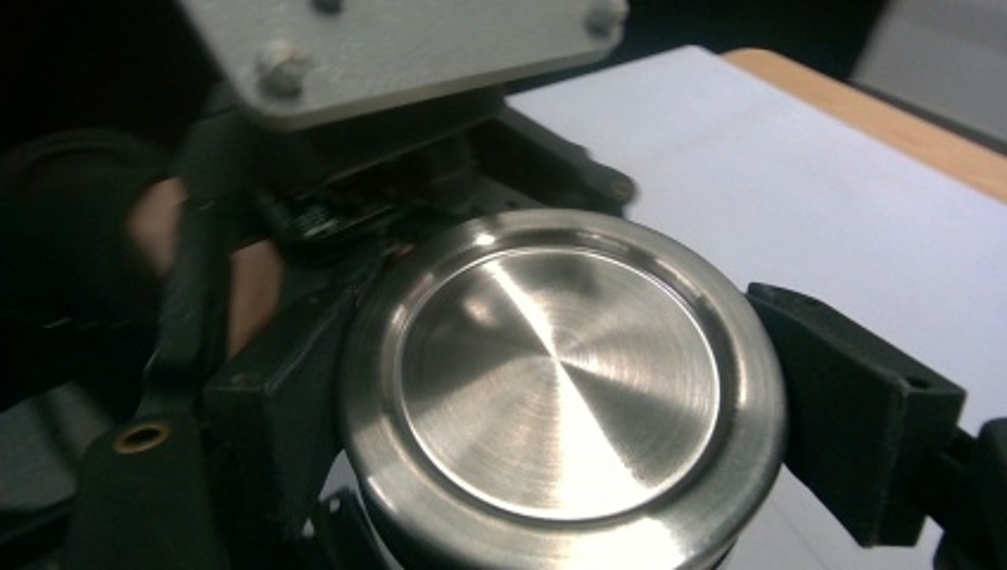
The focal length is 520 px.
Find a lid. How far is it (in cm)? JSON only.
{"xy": [561, 395], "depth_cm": 7.6}
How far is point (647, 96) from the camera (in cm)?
50.2
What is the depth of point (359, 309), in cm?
8.5
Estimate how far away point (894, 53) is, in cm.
136.7
